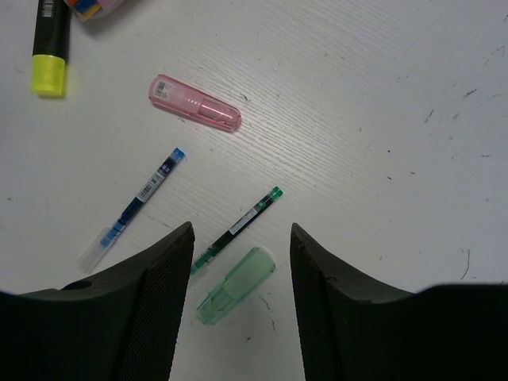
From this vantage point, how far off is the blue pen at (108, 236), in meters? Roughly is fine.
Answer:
0.28 m.
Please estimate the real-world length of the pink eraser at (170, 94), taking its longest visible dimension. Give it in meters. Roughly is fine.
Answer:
0.09 m.
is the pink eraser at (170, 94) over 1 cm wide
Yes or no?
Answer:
Yes.
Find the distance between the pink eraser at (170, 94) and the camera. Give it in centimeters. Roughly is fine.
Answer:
28 cm.
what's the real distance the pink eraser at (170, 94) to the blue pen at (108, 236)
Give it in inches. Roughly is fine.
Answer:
5 in.
